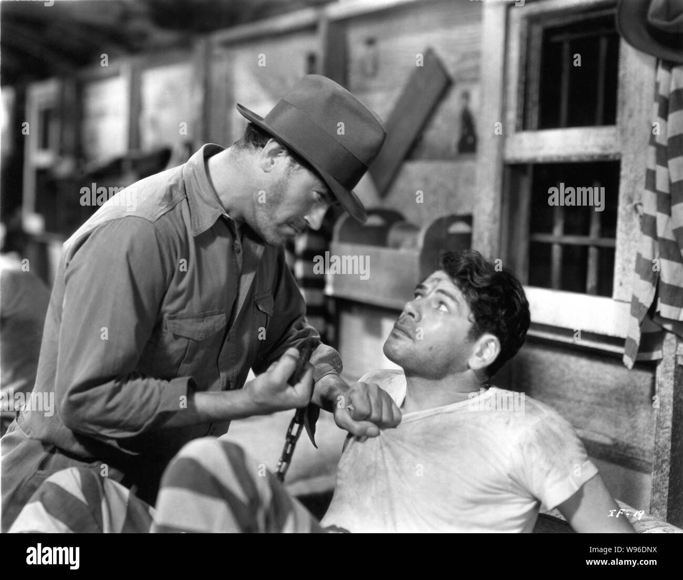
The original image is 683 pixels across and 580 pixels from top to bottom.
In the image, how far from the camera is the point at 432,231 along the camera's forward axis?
3.57m

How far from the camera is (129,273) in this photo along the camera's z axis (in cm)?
194

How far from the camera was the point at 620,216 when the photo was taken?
294cm

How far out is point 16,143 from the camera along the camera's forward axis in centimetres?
981

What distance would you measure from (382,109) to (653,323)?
236cm

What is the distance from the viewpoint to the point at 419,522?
2088 millimetres

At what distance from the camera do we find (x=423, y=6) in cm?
429

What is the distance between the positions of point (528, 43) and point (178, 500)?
258cm

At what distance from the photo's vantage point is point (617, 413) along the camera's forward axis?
123 inches

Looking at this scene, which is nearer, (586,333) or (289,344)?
(289,344)

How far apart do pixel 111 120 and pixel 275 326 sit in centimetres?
606

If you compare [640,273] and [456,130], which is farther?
[456,130]

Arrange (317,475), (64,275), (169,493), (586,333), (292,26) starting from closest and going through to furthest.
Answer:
(169,493), (64,275), (586,333), (317,475), (292,26)

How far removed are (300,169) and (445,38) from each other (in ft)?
7.81

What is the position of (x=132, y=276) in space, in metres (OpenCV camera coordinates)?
(-0.53, -0.03, 1.96)

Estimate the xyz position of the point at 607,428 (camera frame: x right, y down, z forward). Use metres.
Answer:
(1.10, 0.57, 3.17)

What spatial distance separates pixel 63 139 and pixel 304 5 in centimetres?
466

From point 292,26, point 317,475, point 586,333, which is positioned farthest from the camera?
point 292,26

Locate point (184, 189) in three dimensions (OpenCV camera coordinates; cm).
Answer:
(-45, -29, 220)

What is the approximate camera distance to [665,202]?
8.86 feet

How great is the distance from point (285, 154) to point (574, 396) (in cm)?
182

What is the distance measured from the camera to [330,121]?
7.17ft

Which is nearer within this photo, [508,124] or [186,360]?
[186,360]
